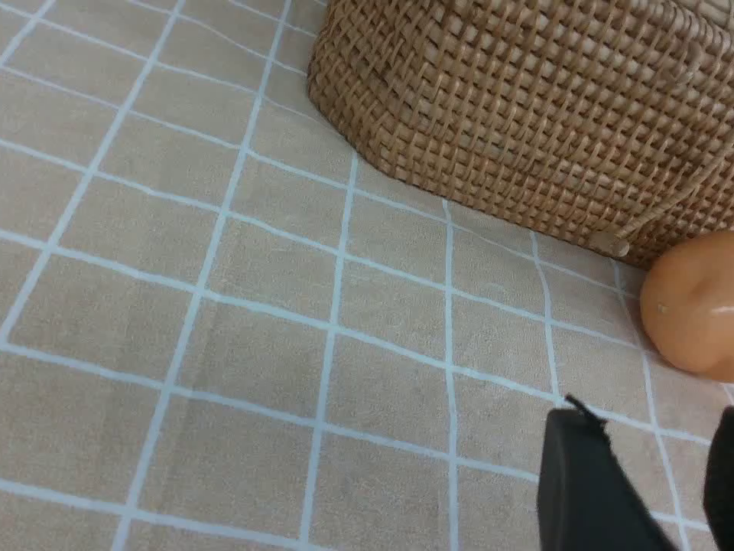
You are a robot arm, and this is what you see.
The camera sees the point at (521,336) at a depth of 28.0 cm.
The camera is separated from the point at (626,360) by 29.8 cm.
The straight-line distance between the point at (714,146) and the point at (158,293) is 23.5 cm.
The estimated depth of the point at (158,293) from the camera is 22.1 cm.
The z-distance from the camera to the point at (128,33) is 30.1 cm.
